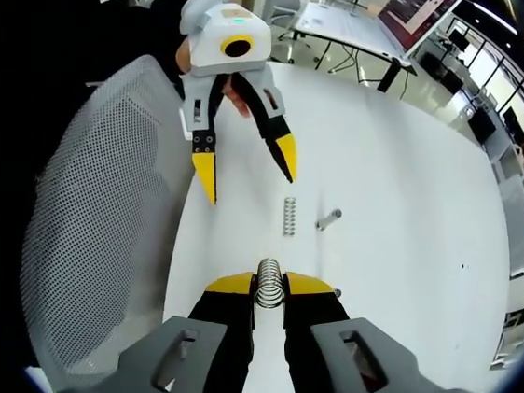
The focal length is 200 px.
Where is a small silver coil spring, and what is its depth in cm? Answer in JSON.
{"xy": [270, 284], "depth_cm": 10.1}
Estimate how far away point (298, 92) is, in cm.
39.6
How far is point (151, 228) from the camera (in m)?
0.243
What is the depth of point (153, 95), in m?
0.214
